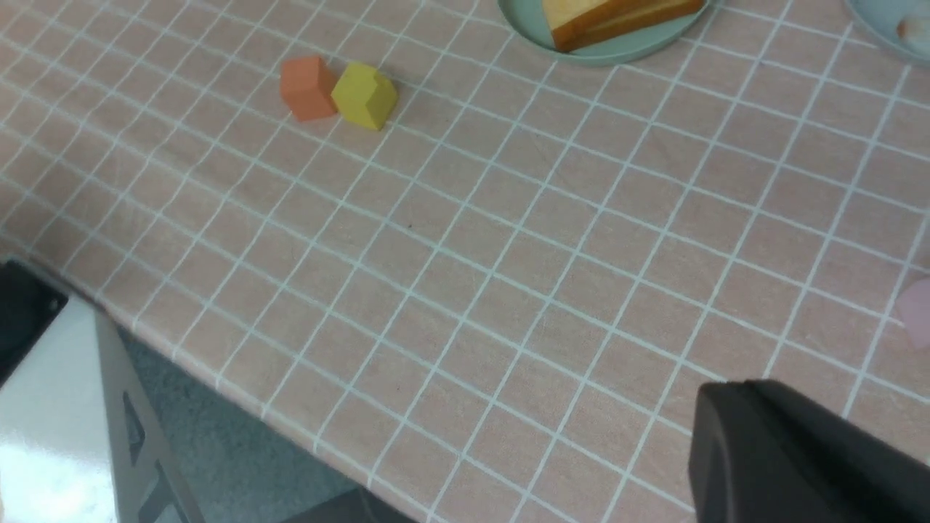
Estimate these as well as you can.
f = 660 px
### which direction does the sandwich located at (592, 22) need to be dragged to reach the orange cube located at (308, 80), right or left?
left

### Is the orange cube located at (308, 80) too wide to fit between gripper fingers opened all the way to 0.02 m? (yes/no)
Yes.

